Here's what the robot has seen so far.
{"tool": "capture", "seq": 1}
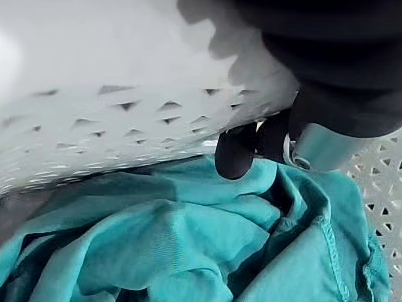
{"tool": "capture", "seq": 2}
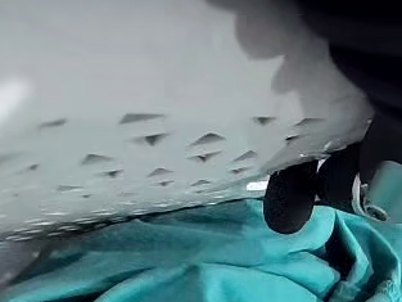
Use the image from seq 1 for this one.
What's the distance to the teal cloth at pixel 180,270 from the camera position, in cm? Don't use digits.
Fourteen centimetres.
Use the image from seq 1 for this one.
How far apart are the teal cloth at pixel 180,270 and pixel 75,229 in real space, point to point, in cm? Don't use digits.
Five centimetres.
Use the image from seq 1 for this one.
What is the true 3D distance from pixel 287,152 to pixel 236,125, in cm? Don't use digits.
Two centimetres.
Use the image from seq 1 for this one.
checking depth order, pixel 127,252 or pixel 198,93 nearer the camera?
Pixel 198,93.
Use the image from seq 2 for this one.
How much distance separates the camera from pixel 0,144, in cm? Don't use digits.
Six centimetres.
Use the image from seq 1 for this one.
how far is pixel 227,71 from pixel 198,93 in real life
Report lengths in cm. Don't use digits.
One centimetre.
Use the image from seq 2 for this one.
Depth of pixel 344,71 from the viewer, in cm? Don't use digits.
Six centimetres.
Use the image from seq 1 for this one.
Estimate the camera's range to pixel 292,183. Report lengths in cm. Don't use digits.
Nineteen centimetres.
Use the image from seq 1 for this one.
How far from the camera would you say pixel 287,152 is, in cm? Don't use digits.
Ten centimetres.
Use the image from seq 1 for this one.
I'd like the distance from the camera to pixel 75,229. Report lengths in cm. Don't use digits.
Fourteen centimetres.
